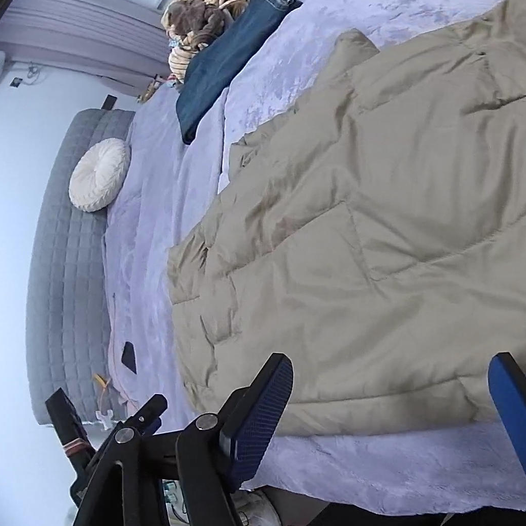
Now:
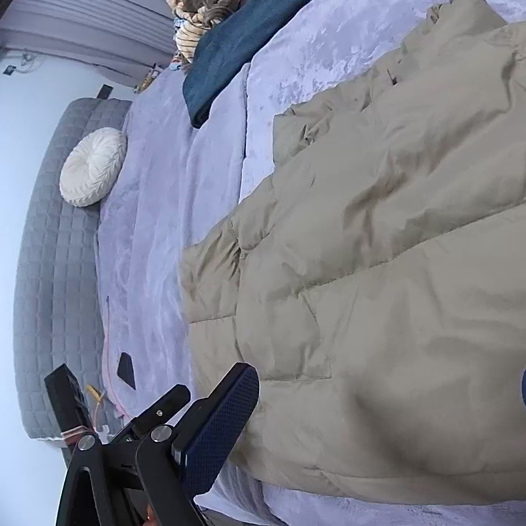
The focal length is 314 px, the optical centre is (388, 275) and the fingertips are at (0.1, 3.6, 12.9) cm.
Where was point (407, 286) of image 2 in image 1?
[273, 266]
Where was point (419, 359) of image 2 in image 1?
[277, 314]
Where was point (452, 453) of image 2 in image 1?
[300, 384]
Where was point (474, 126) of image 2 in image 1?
[317, 154]
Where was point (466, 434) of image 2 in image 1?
[306, 368]
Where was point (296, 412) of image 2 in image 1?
[229, 361]
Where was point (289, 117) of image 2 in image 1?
[240, 146]
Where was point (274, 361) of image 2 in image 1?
[217, 324]
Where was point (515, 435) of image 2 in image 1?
[333, 367]
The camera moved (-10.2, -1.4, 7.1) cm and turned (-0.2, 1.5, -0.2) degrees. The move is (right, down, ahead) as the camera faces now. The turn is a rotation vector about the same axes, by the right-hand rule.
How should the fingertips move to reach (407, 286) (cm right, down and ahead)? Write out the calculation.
In image 1: (273, 266)
Lens distortion: small
With the camera's turn undone = (273, 266) rotated by (0.2, -1.5, 0.2) degrees = (264, 264)
Parallax in x = 264 - 407 = -143 px
Pixels from centre = 264 - 388 = -124 px
Depth = (focal length * move right - pixels from centre * move ahead) / parallax = (314 * (-10.2) - (-124) * 7.1) / (-143) = (-3202.8 - (-880.4)) / (-143) = -2322.4 / (-143) = 16.2 cm
Right of the camera = (x - centre x) * depth / focal length = (407 - 388) * 16.2 / 314 = 1.0 cm
Down from the camera = (y - centre y) * depth / focal length = (286 - 275) * 16.2 / 314 = 0.6 cm
From the fingertips = (right, down, depth) - fingertips = (1.0, 0.6, 16.2) - (0.1, 3.6, 12.9) = (0.9, -3.0, 3.3) cm
Is that point where the fingertips would close? no
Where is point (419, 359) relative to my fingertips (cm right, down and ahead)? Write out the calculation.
In image 1: (277, 314)
Lens distortion: small
With the camera's turn undone = (277, 314) rotated by (0.2, -1.5, 0.2) degrees = (268, 313)
Parallax in x = 268 - 419 = -151 px
Pixels from centre = 268 - 388 = -120 px
Depth = (focal length * move right - pixels from centre * move ahead) / parallax = (314 * (-10.2) - (-120) * 7.1) / (-151) = (-3202.8 - (-852)) / (-151) = -2350.8 / (-151) = 15.6 cm
Right of the camera = (x - centre x) * depth / focal length = (419 - 388) * 15.6 / 314 = 1.5 cm
Down from the camera = (y - centre y) * depth / focal length = (359 - 275) * 15.6 / 314 = 4.2 cm
From the fingertips = (right, down, depth) - fingertips = (1.5, 4.2, 15.6) - (0.1, 3.6, 12.9) = (1.4, 0.6, 2.7) cm
Is that point where the fingertips would close? no
